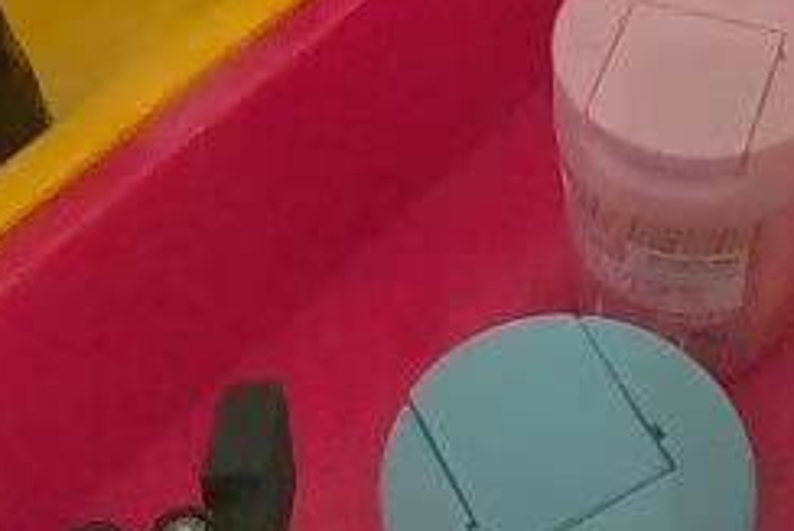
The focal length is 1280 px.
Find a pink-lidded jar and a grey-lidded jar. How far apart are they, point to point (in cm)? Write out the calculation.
Pink-lidded jar: pixel (698, 128), depth ~ 20.1 cm
Grey-lidded jar: pixel (567, 519), depth ~ 16.1 cm
Offset across the image ~ 5.4 cm
Depth offset = 20.1 - 16.1 = 4.0 cm
Total distance = sqrt(offset across the image**2 + depth offset**2) = sqrt(5.4**2 + 4.0**2) = 6.7 cm
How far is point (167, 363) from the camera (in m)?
0.247
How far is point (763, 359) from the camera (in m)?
0.259
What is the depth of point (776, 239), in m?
0.220
